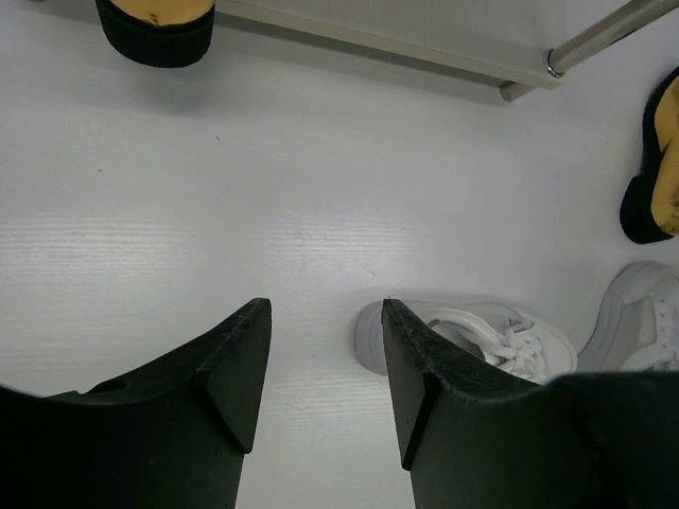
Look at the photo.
> In 3D, how far are the fingertips from the white sneaker near (x=512, y=339)?
[1] 0.271 m
[2] 0.406 m
[1] 0.271 m
> How far forward is the silver shelf leg, measured from the fingertips along where the gripper points?
[1] 0.207 m
[2] 0.140 m
[3] 0.307 m
[3] 0.307 m
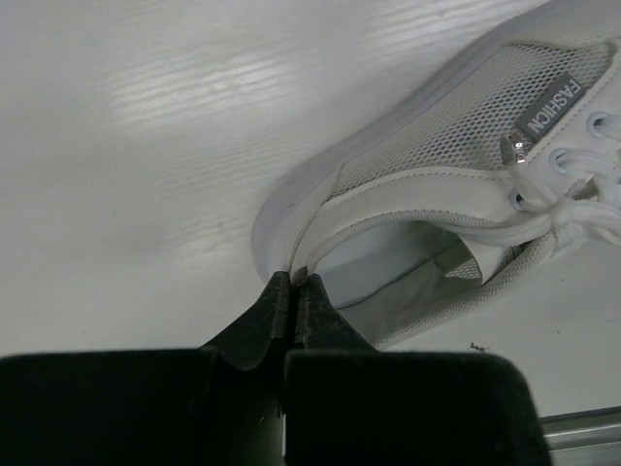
> In 3D, how far are the fingertips from the white sneaker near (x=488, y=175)?
[1] 0.083 m
[2] 0.043 m
[1] 0.083 m
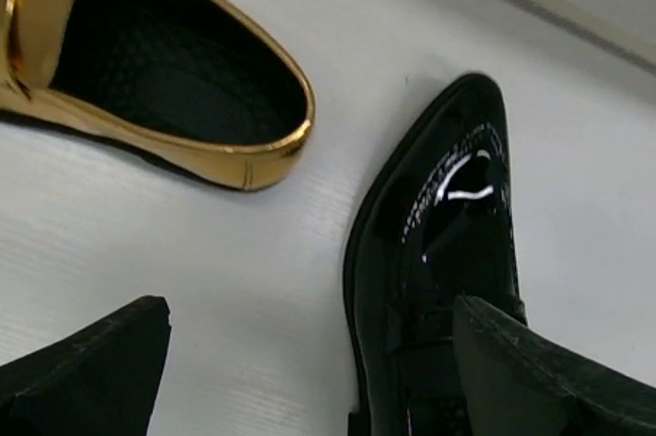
> In 3D, how far are the fingertips from the gold loafer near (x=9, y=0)?
[1] 0.105 m
[2] 0.191 m
[2] 0.191 m
